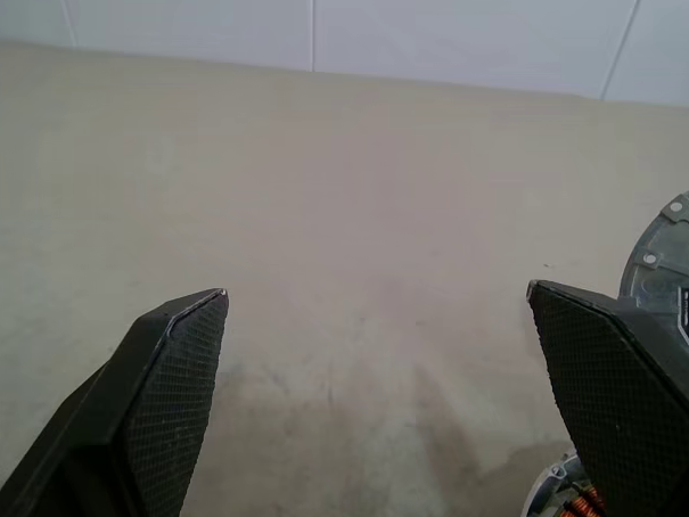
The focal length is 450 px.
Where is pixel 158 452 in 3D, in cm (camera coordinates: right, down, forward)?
(-2.8, 3.0, 6.7)

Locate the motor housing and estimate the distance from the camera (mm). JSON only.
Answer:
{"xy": [573, 516], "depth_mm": 126}

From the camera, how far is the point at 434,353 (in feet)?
0.616

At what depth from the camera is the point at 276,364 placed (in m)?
0.180

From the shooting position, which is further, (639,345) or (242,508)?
(242,508)

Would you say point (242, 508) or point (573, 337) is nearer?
point (573, 337)

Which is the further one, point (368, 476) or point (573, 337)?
point (368, 476)

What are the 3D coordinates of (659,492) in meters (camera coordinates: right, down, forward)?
(0.044, 0.033, 0.062)

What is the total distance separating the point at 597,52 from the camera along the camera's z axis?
0.543m

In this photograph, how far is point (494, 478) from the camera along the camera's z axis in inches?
5.79

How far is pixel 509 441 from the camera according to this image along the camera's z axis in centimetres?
15.8

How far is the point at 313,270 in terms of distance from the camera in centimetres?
22.7

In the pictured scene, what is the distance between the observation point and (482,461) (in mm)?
152

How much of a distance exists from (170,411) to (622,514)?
2.89 inches

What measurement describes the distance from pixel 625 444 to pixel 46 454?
8.2cm

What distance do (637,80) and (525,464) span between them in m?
0.570

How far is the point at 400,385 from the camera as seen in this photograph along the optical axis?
174mm

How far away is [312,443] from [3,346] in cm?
13.5
